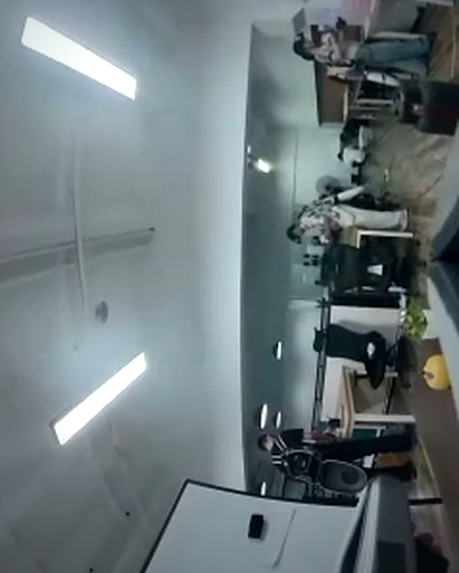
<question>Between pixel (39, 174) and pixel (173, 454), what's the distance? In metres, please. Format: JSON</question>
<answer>{"answer_m": 4.68}</answer>
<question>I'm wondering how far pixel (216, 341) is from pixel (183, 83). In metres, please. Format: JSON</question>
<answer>{"answer_m": 3.45}</answer>
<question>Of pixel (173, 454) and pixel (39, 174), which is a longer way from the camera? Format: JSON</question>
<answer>{"answer": "pixel (173, 454)"}</answer>
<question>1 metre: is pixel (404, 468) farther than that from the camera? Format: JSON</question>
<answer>{"answer": true}</answer>
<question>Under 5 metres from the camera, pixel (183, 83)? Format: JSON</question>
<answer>{"answer": true}</answer>
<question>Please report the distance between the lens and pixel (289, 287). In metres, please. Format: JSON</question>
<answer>{"answer_m": 5.55}</answer>
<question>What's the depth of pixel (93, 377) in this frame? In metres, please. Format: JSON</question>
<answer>{"answer_m": 3.34}</answer>
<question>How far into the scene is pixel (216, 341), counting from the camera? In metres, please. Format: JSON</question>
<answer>{"answer_m": 4.05}</answer>
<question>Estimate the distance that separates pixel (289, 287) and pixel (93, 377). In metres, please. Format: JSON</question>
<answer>{"answer_m": 3.70}</answer>
